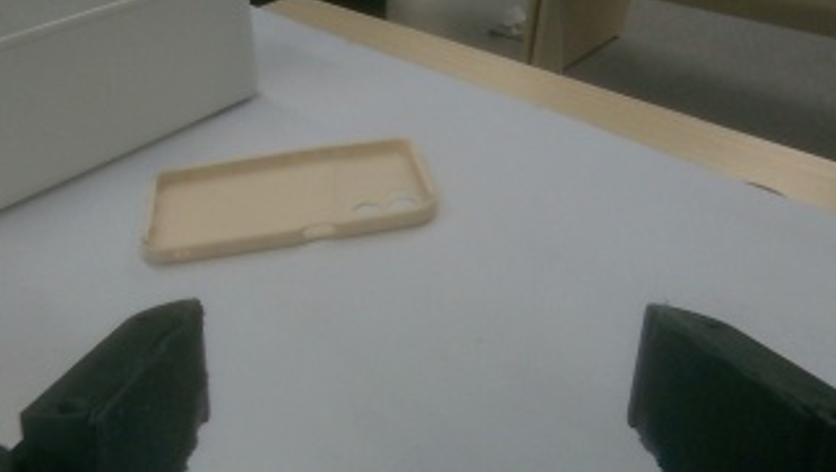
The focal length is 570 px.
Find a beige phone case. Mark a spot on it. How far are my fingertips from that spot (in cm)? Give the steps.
Where the fingertips would meet: pixel (410, 325), depth ≈ 11.2 cm
Beige phone case: pixel (285, 199), depth ≈ 34.5 cm
Ahead = object depth - fingertip depth = 34.5 - 11.2 = 23.3 cm
Right of the fingertips ≈ -5.8 cm
Down from the fingertips ≈ -6.3 cm
Total distance = √(ahead² + right² + down²) = √(23.3² + (-5.8)² + (-6.3)²) = 24.8 cm
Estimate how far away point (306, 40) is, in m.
0.517
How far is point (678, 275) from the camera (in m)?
0.282
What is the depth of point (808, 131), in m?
1.595
